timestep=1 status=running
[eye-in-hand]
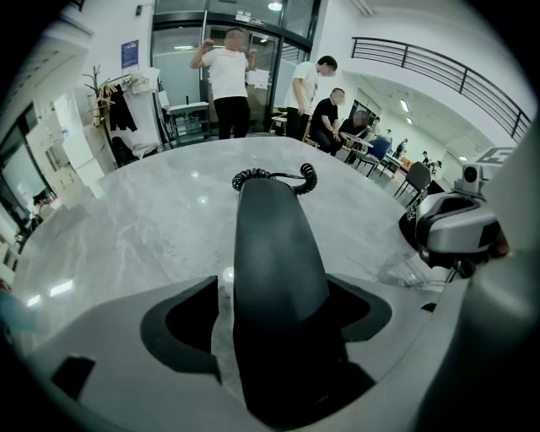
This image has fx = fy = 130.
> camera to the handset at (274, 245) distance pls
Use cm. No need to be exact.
9
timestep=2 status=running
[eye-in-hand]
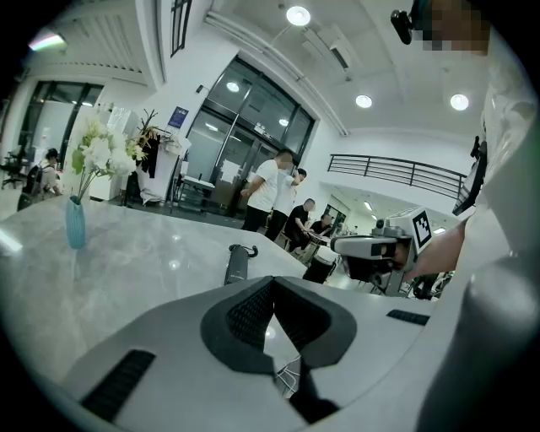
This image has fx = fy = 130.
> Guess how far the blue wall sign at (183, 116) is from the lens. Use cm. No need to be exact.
188
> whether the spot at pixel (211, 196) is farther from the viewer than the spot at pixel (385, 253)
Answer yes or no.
yes
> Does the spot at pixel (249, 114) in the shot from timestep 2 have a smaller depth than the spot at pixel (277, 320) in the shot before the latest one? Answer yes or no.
no
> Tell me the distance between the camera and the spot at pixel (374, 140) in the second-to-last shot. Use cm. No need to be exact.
158
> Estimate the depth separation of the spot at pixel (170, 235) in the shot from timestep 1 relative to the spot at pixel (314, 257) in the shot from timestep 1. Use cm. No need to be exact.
4
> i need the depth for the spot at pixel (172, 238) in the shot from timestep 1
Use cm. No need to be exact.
13
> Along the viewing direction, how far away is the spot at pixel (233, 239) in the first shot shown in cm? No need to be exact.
14
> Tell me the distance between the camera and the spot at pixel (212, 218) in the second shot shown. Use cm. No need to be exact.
297
